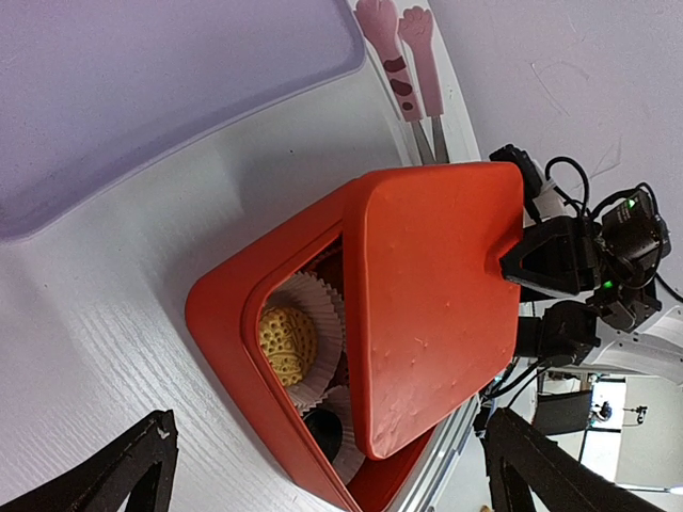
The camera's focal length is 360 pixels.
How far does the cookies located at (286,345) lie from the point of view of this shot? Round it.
20 centimeters
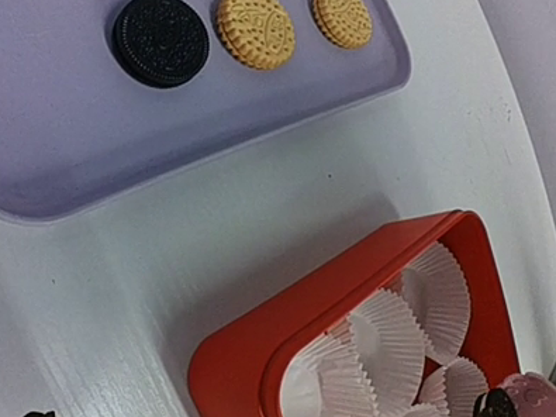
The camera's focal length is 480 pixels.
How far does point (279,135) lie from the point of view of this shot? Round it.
26 centimeters
